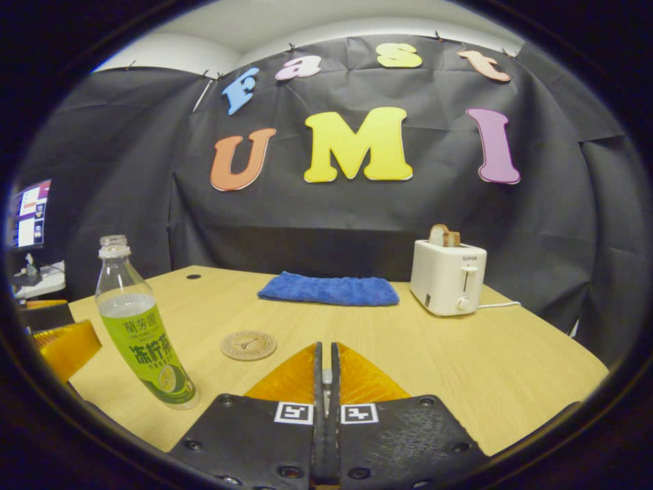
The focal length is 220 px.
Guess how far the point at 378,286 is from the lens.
It's about 23.2 inches away.
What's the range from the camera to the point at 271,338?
12.9 inches, roughly.
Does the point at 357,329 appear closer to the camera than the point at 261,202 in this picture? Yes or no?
Yes.
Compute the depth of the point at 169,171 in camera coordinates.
Depth: 32.5 inches.
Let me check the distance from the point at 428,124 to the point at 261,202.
Just about 26.5 inches.
